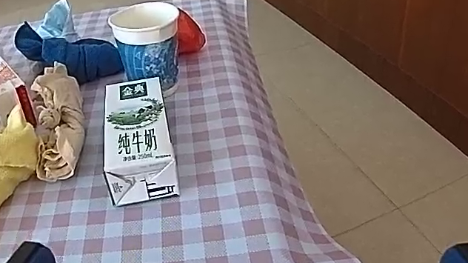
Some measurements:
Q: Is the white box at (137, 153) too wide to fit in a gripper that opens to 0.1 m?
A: no
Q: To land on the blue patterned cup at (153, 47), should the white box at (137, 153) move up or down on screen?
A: up
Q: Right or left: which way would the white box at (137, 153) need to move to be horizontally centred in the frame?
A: right
